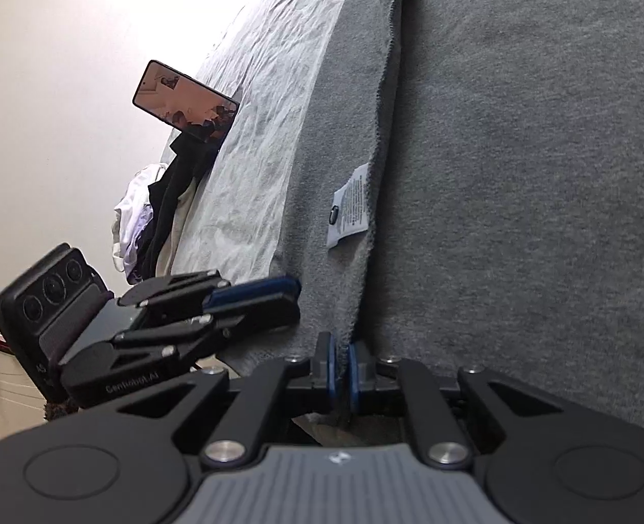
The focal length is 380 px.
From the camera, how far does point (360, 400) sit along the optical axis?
9.1 cm

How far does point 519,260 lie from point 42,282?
26.6 centimetres

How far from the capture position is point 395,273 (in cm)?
15.7

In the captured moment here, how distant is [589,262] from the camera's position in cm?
9.4

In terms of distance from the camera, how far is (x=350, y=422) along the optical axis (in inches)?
5.35

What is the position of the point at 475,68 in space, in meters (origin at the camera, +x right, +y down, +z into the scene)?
(0.072, -0.092, 0.154)

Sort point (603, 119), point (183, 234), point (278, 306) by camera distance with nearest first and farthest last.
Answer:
point (603, 119)
point (278, 306)
point (183, 234)

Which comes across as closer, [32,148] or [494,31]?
[494,31]

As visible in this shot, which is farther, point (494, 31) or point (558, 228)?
point (494, 31)

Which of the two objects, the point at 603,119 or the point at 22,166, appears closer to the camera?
the point at 603,119

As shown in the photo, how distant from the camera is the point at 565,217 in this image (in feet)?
0.343

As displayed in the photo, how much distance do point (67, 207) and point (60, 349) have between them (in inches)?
58.67

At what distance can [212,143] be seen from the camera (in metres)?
0.490

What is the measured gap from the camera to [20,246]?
1228mm

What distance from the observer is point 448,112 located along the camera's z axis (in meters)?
0.161

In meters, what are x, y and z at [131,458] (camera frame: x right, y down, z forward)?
(-0.033, 0.034, 0.053)

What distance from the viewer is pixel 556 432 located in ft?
0.185

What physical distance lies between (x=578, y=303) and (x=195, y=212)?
48.7 centimetres

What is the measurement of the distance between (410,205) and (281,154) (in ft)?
0.585

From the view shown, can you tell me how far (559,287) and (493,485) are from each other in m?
0.076

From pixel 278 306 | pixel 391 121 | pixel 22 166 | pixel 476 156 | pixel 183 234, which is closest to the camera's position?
pixel 476 156

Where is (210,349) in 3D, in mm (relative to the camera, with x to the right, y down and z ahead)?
(-57, 45, 187)

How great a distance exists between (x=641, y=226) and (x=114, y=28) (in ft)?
6.511
